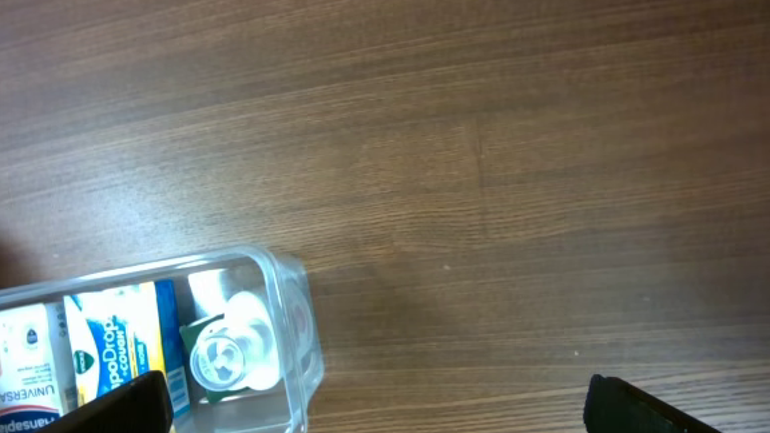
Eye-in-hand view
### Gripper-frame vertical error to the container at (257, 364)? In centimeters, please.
Down 15.5 cm.

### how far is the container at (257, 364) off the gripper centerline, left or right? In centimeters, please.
Left 10.2 cm.

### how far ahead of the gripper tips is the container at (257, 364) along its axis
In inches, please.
~7.3 in.

